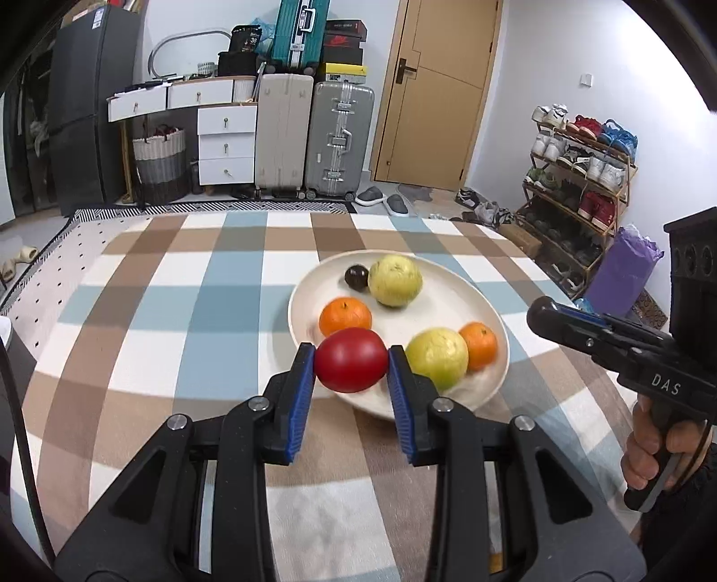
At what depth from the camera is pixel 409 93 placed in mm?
1997

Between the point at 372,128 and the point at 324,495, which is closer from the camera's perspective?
the point at 324,495

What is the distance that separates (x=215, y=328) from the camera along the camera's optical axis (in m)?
0.22

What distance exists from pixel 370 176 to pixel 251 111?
1.32m

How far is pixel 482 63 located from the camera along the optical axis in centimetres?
186.6

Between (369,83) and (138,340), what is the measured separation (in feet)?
7.99

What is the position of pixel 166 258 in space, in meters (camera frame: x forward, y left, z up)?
(0.281, 0.227, 0.028)

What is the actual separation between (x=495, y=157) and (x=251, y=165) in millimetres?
2211

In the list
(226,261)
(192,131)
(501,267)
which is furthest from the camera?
(192,131)

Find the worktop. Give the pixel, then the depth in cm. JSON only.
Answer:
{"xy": [148, 313], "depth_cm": 21.1}

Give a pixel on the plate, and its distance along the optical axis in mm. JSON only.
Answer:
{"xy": [448, 277], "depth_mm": 296}

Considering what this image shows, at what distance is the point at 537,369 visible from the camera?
23.0 cm

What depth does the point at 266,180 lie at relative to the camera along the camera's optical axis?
1644 millimetres

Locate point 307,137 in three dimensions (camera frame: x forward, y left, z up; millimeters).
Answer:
(1534, 276, 895)

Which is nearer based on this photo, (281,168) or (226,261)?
(226,261)

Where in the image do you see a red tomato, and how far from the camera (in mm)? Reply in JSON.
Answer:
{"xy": [350, 359], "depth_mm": 107}

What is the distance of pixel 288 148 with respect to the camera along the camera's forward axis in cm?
155.1

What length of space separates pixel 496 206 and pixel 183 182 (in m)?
2.34

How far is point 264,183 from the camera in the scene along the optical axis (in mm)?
1654

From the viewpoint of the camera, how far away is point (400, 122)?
2164 mm
